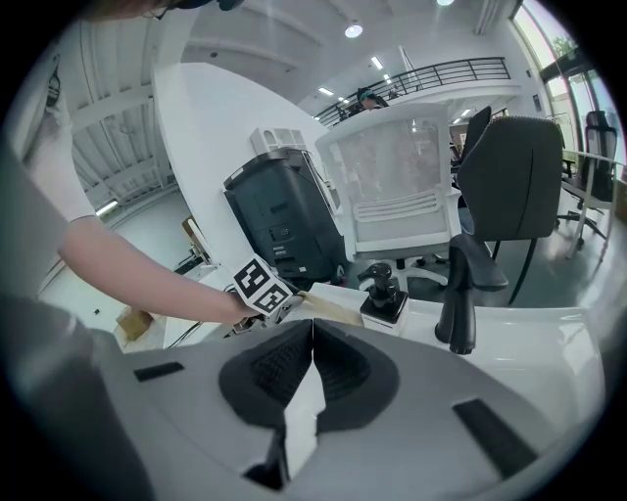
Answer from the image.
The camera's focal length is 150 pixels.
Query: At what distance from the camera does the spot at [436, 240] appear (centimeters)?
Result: Approx. 45 centimeters
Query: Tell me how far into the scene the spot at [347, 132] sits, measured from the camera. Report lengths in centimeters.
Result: Approx. 37 centimeters
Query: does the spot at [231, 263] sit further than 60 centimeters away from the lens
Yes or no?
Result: Yes
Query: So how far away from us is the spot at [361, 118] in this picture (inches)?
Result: Approx. 13 inches
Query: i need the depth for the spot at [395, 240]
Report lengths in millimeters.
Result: Approx. 525 millimeters
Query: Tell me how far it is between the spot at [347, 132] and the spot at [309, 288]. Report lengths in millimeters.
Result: Approx. 937 millimeters
